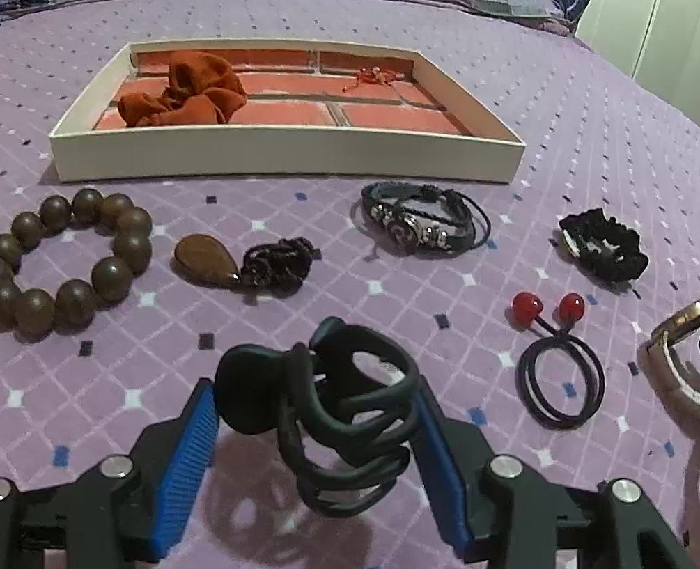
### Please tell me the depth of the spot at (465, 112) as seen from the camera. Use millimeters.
Looks like 369 millimeters.

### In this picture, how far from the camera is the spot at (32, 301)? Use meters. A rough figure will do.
It's roughly 0.14 meters from the lens.

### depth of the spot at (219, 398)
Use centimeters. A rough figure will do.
11 centimeters or so.

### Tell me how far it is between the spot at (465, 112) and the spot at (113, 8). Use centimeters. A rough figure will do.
Around 79 centimeters.

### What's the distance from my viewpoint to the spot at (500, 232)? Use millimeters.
About 260 millimeters from the camera.

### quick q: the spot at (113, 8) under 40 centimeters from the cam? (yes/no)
no

